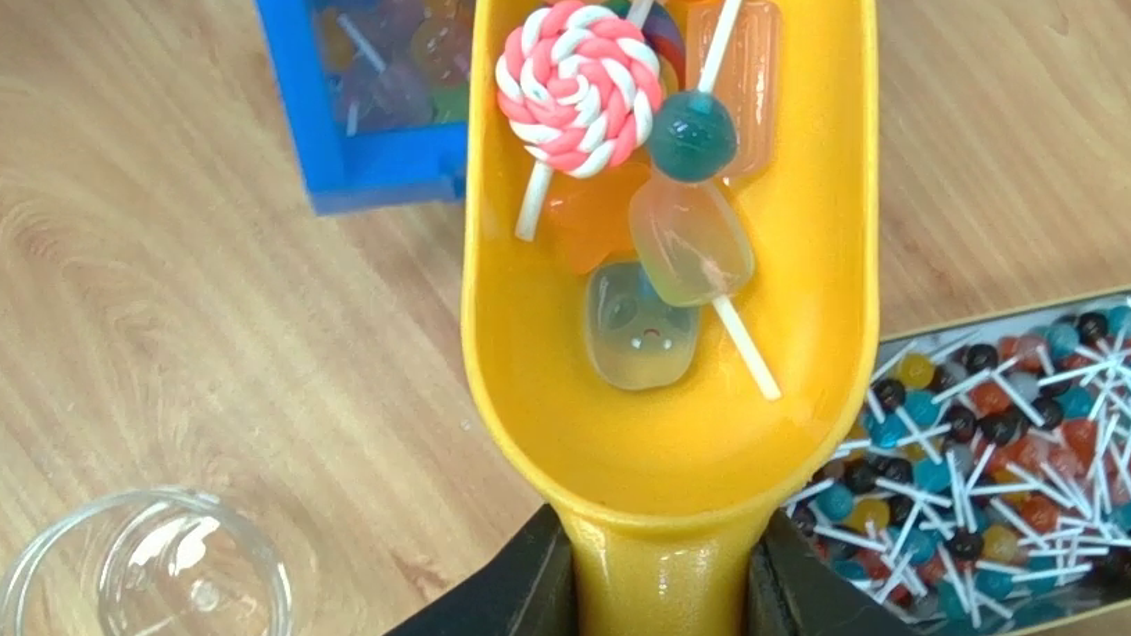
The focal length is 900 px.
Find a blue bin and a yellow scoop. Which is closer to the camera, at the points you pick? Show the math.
Blue bin: pixel (375, 168), depth ≈ 26.5 cm
Yellow scoop: pixel (665, 467), depth ≈ 12.6 cm
Depths: 12.6 < 26.5
Answer: yellow scoop
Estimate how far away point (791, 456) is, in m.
0.123
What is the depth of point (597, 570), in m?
0.116
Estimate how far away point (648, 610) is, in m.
0.114
